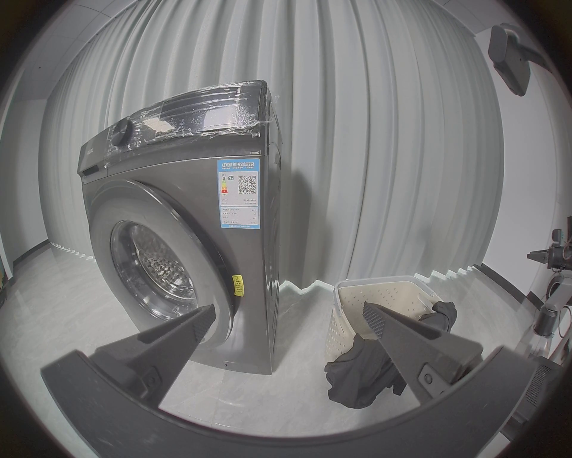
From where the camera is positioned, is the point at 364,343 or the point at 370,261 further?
the point at 370,261

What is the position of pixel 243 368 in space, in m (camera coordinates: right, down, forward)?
(-0.149, 0.494, 0.423)

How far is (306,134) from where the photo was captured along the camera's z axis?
666mm

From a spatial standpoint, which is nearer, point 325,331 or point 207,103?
point 207,103

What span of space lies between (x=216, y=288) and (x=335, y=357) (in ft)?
1.521

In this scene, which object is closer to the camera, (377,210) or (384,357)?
(384,357)

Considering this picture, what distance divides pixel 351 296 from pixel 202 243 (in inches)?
20.74

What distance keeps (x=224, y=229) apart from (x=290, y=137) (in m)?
0.652

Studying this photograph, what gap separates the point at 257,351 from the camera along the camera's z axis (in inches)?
14.54

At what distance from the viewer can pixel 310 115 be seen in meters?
0.623

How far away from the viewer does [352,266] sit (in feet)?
3.101

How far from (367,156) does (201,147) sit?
0.763 m

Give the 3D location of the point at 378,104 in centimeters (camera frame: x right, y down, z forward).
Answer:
(49.6, -66.3, 60.9)

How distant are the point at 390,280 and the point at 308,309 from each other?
46.9cm

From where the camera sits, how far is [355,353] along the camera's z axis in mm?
278

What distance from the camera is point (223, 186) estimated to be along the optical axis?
8.80 inches

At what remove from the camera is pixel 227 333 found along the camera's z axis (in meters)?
0.279

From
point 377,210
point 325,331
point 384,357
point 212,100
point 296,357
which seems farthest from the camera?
point 377,210

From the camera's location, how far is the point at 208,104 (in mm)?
180

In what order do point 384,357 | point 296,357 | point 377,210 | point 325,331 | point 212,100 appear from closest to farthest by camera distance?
1. point 212,100
2. point 384,357
3. point 296,357
4. point 325,331
5. point 377,210

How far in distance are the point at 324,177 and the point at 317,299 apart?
0.691m

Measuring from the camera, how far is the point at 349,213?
0.778 meters

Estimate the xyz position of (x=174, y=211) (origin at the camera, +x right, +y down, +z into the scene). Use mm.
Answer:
(-168, -25, 202)
